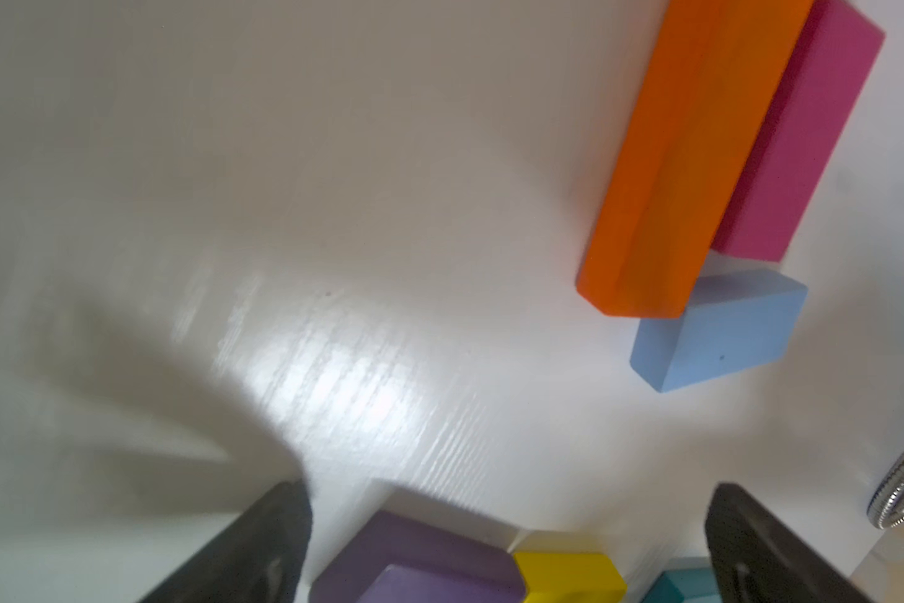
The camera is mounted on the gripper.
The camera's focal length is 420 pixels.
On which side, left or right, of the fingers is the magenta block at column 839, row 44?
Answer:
right
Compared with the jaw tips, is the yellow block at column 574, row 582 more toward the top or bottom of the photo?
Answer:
bottom
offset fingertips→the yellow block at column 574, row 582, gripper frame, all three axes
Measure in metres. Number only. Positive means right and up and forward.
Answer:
(+0.02, -0.08, +0.02)
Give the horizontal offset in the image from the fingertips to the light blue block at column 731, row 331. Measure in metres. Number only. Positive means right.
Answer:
+0.07
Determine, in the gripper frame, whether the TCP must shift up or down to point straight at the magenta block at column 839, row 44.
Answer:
up
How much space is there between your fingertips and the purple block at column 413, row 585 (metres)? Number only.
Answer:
0.04
